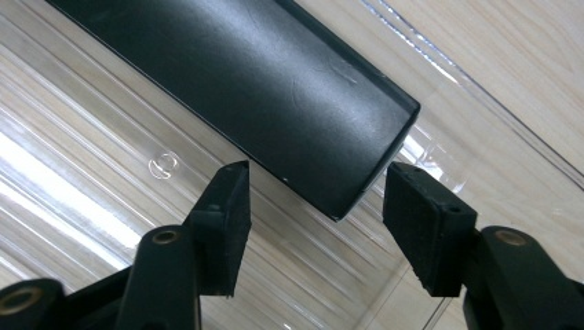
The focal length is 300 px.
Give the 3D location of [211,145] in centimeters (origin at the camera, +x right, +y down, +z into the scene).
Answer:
(-3.9, -1.0, 14.9)

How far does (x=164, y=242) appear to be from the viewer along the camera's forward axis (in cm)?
6.4

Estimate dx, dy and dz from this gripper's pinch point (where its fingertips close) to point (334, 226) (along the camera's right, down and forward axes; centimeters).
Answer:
(1.3, 2.3, 4.3)

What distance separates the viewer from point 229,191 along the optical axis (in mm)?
80

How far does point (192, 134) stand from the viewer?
0.148 metres

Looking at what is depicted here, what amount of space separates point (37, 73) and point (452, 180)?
0.714 feet

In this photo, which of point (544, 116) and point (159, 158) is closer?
point (159, 158)

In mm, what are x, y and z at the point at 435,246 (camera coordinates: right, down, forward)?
(36, 20, 74)

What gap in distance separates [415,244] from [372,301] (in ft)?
0.294

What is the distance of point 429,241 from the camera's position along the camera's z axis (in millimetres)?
76

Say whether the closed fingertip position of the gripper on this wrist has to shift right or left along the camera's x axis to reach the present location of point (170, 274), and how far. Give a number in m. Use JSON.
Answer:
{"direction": "left", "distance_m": 0.031}

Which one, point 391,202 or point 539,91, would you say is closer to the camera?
point 391,202

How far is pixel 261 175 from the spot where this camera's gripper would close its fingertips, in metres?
0.046

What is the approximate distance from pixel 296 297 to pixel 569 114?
196mm

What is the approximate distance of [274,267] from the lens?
0.494 feet

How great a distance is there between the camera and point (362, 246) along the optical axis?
0.517 feet

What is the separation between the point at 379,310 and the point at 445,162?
0.088m

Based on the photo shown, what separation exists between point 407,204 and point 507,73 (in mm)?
145

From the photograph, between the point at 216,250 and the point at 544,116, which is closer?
the point at 216,250

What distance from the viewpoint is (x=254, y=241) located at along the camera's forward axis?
15.0cm

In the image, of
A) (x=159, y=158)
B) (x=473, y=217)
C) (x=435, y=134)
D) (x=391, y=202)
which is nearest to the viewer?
(x=473, y=217)

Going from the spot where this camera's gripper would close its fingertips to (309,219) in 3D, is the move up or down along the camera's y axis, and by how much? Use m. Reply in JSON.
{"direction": "down", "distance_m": 0.019}

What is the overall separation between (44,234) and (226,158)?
0.294 ft

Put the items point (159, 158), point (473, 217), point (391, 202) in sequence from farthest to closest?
1. point (159, 158)
2. point (391, 202)
3. point (473, 217)

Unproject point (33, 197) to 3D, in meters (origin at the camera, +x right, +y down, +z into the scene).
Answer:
(-0.119, 0.015, 0.137)

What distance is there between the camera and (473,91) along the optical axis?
172 millimetres

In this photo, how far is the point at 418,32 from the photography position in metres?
0.168
